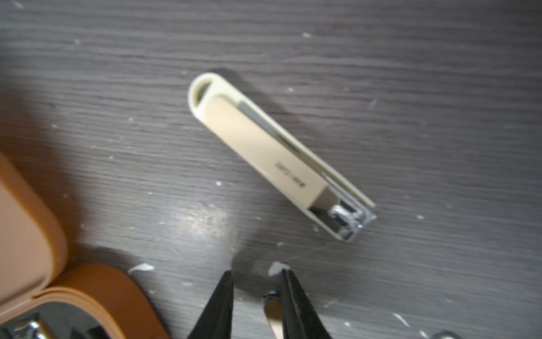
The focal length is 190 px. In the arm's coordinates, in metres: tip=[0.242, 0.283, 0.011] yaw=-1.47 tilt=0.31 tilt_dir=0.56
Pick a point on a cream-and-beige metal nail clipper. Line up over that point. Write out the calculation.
Cream-and-beige metal nail clipper: pixel (279, 158)
Spot straight below the gripper: (266, 275)
Error right in the image ≈ 0.006 m
Error up in the image ≈ 0.058 m
Image right, in the arm's axes = (cos(yaw), sin(yaw)) = (cos(-1.47), sin(-1.47)) = (0.101, -0.995)
Image up, in the arm's axes = (-sin(yaw), cos(yaw)) = (0.995, 0.101)
Move = error right × image right + error up × image up = 0.006 × (0.101, -0.995) + 0.058 × (0.995, 0.101) = (0.058, 0.000) m
Target = tip + move = (0.242, 0.283) + (0.058, 0.000) = (0.300, 0.283) m
Distance to move = √(0.058² + 0.000²) = 0.058 m
Lined up already (within 0.02 m)? 0.058 ≥ 0.02, so no
